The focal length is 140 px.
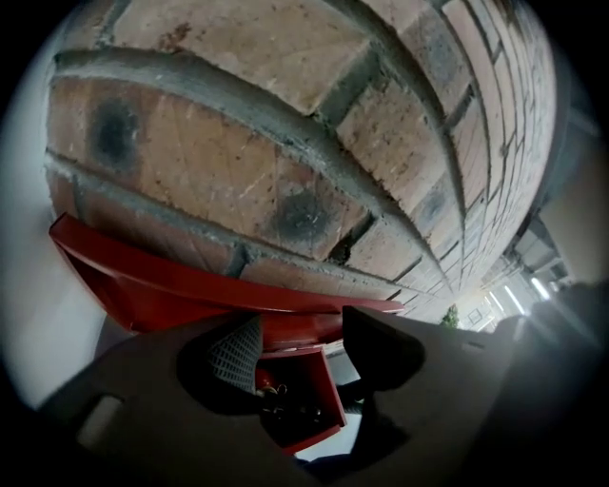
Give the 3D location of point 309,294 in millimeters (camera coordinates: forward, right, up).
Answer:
(112, 4, -45)

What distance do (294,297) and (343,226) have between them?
0.216 ft

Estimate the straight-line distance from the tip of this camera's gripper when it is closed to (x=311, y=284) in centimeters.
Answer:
1.7

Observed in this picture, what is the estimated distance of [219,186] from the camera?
0.054 m

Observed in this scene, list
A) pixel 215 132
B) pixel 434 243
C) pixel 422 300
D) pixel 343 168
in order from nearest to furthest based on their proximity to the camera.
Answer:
pixel 215 132 < pixel 343 168 < pixel 434 243 < pixel 422 300

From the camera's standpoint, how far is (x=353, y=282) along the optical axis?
135mm

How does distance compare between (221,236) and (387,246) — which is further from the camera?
(387,246)

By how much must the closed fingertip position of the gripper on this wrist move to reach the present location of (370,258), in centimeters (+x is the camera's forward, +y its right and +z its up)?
(0.3, 4.7, 3.7)

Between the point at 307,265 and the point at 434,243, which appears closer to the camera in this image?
the point at 307,265

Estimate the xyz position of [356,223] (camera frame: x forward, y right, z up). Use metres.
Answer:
(0.084, 0.031, 0.010)

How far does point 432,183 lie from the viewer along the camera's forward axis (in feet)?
0.246

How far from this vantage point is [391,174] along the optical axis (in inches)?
2.62

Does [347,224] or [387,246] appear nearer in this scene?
[347,224]

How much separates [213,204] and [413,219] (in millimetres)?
129

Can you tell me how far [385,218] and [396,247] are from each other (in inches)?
1.67

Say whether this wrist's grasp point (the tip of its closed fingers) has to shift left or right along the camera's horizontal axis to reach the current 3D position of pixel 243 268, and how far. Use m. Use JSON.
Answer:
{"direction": "left", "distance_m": 0.049}

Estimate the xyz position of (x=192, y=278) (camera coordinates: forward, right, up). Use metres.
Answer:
(0.073, -0.069, -0.024)

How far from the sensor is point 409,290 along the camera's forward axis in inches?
8.50

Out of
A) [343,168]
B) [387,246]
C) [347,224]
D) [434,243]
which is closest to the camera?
[343,168]

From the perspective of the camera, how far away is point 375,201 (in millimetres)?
76

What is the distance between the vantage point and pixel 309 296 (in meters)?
0.116

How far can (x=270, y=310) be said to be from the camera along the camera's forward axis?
8.9 cm

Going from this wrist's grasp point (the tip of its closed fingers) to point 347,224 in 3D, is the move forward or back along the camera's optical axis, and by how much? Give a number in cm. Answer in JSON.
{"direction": "back", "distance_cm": 2.7}

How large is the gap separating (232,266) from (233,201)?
0.046 metres

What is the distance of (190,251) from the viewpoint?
7.1 cm

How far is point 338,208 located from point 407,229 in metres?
0.070

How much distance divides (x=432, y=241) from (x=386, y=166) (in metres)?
0.119
